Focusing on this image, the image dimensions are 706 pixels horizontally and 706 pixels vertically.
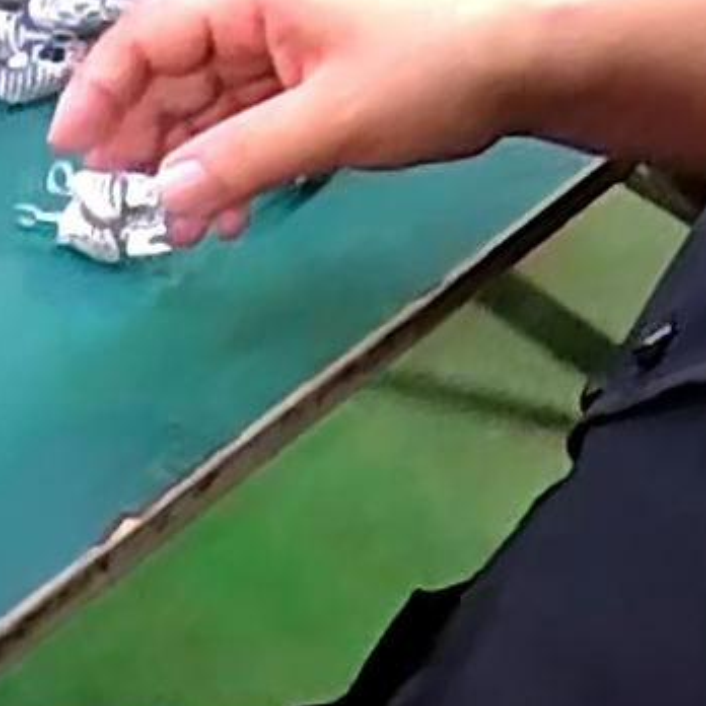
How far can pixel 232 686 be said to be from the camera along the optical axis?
46.76 inches

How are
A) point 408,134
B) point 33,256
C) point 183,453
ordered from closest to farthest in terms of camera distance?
point 408,134, point 183,453, point 33,256

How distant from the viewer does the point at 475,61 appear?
42.2 cm

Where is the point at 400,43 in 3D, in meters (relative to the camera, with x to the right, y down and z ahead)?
(0.013, -0.082, 0.415)

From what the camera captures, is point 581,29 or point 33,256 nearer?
point 581,29

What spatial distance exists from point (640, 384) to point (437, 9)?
13.9 centimetres

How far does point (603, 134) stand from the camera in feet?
1.48

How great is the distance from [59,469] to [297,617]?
2.309 feet

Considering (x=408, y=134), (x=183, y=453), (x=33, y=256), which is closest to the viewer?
(x=408, y=134)

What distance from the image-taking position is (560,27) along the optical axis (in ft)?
1.40

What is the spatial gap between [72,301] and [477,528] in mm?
723

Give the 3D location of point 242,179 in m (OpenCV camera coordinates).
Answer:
(-0.029, -0.046, 0.419)

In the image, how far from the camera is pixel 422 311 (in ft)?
1.69

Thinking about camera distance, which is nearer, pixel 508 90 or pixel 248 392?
pixel 508 90

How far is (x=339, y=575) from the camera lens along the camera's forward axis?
3.800 ft

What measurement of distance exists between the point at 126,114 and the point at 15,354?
97 mm

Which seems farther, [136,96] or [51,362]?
[51,362]

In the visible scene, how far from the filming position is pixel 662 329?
327 millimetres

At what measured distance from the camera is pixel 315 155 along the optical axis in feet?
1.37

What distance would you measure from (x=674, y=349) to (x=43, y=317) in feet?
0.84

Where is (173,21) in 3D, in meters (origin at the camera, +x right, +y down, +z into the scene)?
(-0.048, -0.089, 0.422)

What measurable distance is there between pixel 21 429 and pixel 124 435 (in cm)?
3.1

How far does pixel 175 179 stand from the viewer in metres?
0.42
